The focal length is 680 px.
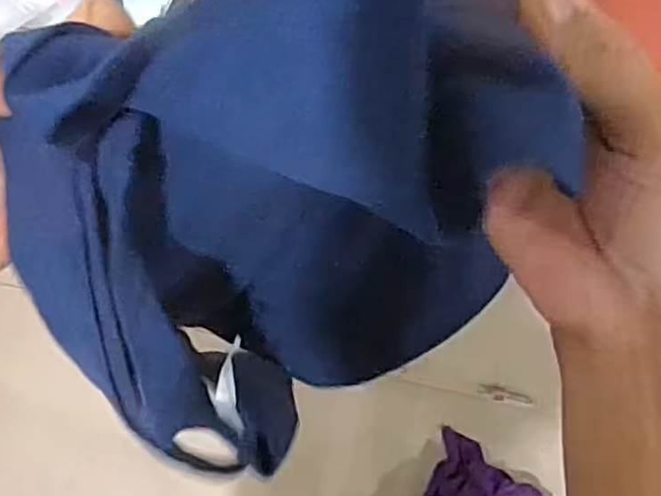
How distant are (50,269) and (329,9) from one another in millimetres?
175

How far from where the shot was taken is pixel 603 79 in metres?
0.212

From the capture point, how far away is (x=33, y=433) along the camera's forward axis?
1382 mm

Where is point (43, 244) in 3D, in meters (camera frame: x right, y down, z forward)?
(-0.121, -0.001, 0.269)

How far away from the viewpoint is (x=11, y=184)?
0.252 m

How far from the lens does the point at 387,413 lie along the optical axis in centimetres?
140.7

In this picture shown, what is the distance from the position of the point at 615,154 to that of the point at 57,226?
199mm

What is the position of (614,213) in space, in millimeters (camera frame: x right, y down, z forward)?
(85, -12, 227)

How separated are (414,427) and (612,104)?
1.252 m

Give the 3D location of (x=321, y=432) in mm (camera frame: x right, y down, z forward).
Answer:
(-33, 351, 1381)

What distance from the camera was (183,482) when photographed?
1.527m

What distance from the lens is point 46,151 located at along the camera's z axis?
0.726 ft

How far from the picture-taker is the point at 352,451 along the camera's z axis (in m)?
1.386

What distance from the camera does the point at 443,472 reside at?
1.371 metres

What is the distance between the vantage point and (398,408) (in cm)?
140.8

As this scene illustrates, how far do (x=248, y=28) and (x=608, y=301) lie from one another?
14.9 cm

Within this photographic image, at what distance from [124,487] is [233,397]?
122.4cm

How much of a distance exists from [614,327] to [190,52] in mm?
167
